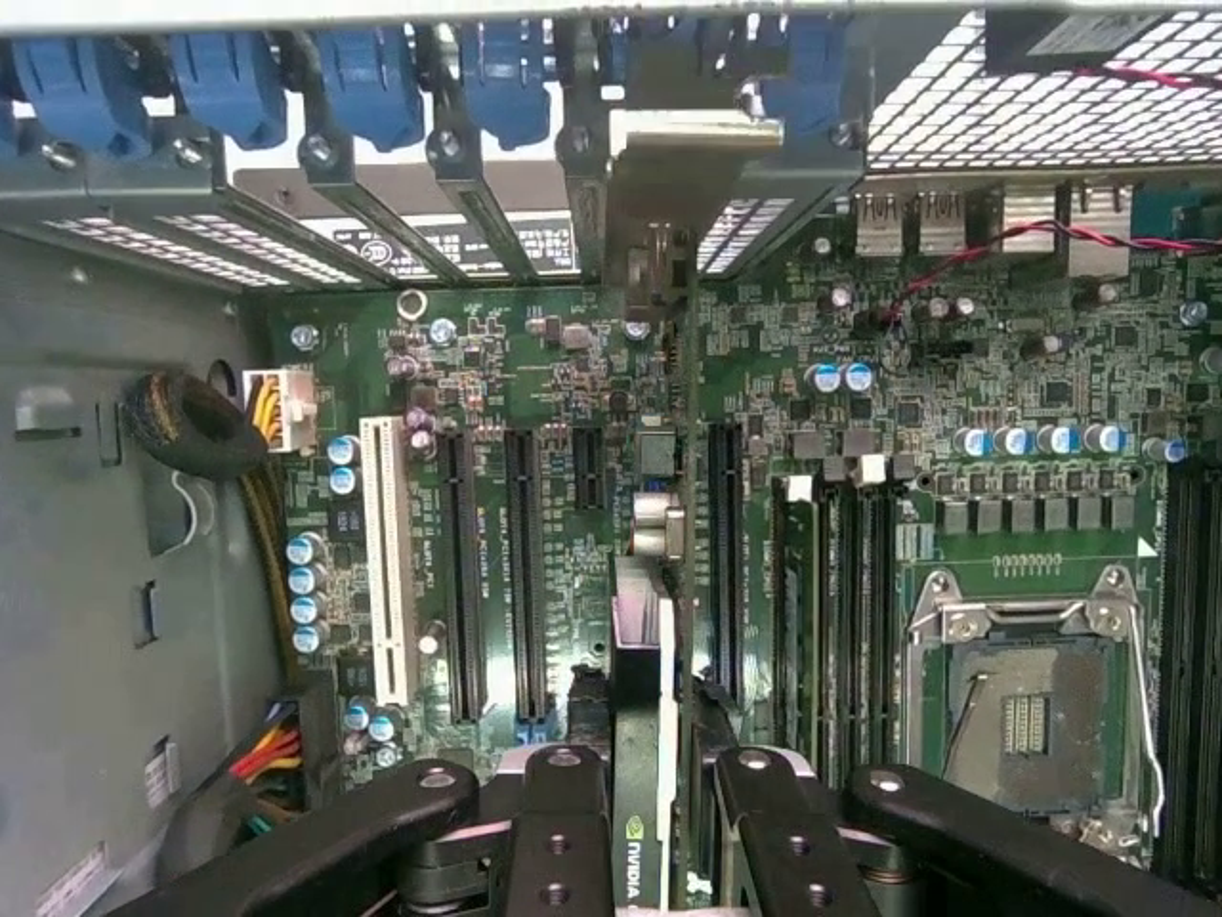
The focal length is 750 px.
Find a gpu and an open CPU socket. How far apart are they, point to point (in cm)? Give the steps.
Gpu: at (634, 652), depth ~ 13.0 cm
Open CPU socket: at (1022, 717), depth ~ 23.7 cm
Gap across the image ~ 13.5 cm
Depth gap = 23.7 - 13.0 = 10.7 cm
Distance = sqrt(gap across the image**2 + depth gap**2) = sqrt(13.5**2 + 10.7**2) = 17.2 cm
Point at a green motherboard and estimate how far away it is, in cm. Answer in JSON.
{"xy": [898, 440], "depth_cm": 23.0}
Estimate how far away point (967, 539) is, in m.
0.232
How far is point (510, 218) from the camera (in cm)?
15.0
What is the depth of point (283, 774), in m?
0.210
